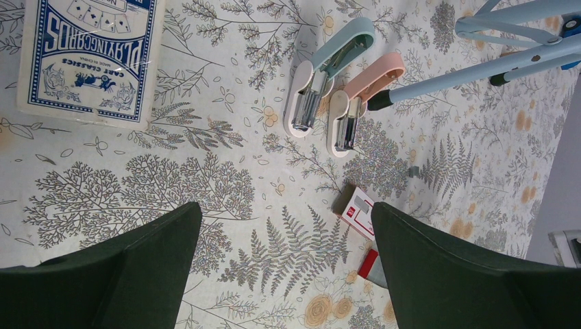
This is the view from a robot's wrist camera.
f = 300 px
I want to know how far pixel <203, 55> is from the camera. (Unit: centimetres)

22.2 cm

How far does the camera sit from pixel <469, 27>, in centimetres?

34.2 cm

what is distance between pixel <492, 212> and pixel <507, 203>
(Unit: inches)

2.4 in

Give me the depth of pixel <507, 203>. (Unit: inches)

23.0 in

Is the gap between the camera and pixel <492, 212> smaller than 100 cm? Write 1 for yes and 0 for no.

1

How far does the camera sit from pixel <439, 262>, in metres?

0.083 m

